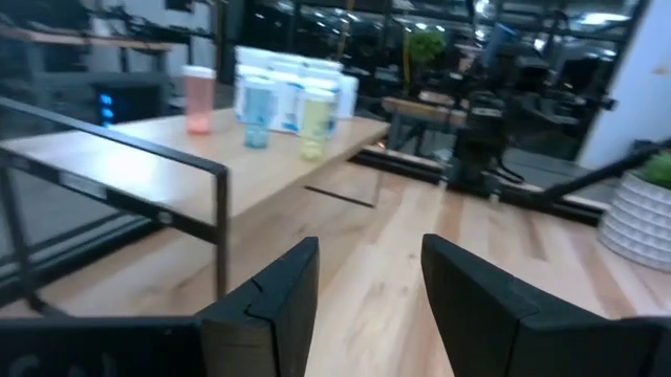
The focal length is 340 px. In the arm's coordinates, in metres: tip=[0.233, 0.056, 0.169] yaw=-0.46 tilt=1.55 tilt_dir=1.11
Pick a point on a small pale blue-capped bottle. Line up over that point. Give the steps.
Small pale blue-capped bottle: at (259, 87)
Going straight down, the gripper lands: below the image
Gap right in the image ≈ -0.086 m
Gap up in the image ≈ 0.219 m
Image right, in the arm's axes = (cos(yaw), sin(yaw)) = (cos(-0.46), sin(-0.46)) = (0.896, -0.444)
Image up, in the arm's axes = (-sin(yaw), cos(yaw)) = (0.444, 0.896)
Move = gap right × image right + gap up × image up = -0.086 × (0.896, -0.444) + 0.219 × (0.444, 0.896) = (0.020, 0.234) m
Goal = tip + move = (0.233, 0.056) + (0.020, 0.234) = (0.253, 0.290) m
Length of the move = √(0.020² + 0.234²) = 0.235 m
Lined up before the move (within 0.02 m)? 0.235 ≥ 0.02, so no
